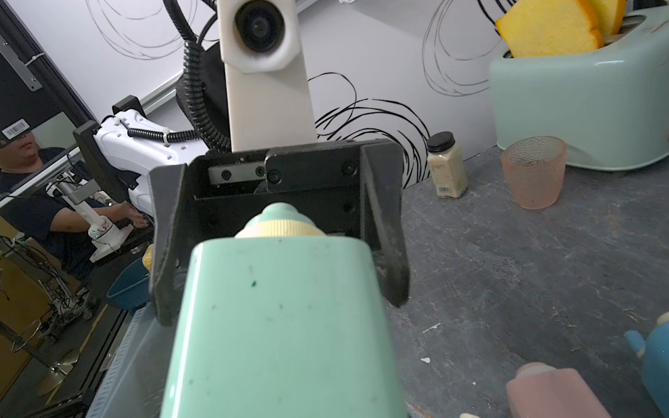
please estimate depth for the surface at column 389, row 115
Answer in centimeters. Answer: About 72.4 cm.
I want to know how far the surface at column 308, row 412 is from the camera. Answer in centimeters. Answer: About 6.1 cm.
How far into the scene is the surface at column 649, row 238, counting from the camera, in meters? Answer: About 0.438 m.
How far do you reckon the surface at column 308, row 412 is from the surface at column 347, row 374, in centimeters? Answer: About 1.1 cm.
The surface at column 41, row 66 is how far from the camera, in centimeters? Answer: About 54.2 cm.
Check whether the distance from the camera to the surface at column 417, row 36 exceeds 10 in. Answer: Yes.
